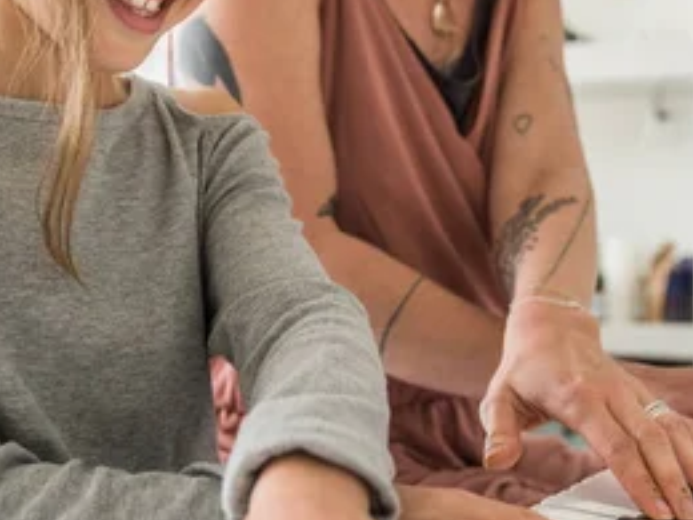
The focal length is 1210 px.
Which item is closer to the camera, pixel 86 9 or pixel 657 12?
pixel 86 9

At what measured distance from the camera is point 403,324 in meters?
1.05

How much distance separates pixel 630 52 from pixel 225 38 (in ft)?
6.02

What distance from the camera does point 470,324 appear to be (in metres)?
1.07

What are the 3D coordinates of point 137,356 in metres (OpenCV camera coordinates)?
(-0.13, 0.06, 0.79)

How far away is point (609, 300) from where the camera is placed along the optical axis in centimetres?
284

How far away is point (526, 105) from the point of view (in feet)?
4.03

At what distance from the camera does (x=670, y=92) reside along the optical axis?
9.72ft

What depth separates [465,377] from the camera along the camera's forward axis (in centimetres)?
107

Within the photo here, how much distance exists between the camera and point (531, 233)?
1.15 m

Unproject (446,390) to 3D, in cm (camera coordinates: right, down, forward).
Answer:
(9, 12, 109)

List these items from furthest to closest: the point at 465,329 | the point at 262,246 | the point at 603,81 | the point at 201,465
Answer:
1. the point at 603,81
2. the point at 465,329
3. the point at 262,246
4. the point at 201,465

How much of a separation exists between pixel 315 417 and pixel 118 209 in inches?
13.3

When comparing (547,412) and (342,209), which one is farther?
(342,209)

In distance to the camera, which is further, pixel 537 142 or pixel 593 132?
pixel 593 132

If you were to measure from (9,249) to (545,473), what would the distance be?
506 mm

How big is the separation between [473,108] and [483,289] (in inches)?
7.3

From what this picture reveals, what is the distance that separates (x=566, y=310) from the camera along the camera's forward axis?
92cm

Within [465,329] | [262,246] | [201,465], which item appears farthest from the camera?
[465,329]

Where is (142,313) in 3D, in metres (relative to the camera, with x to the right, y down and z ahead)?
(-0.13, 0.03, 0.79)

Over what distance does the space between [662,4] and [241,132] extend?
2.19 meters

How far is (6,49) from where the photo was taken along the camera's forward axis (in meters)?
0.81

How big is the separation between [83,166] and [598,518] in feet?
1.30
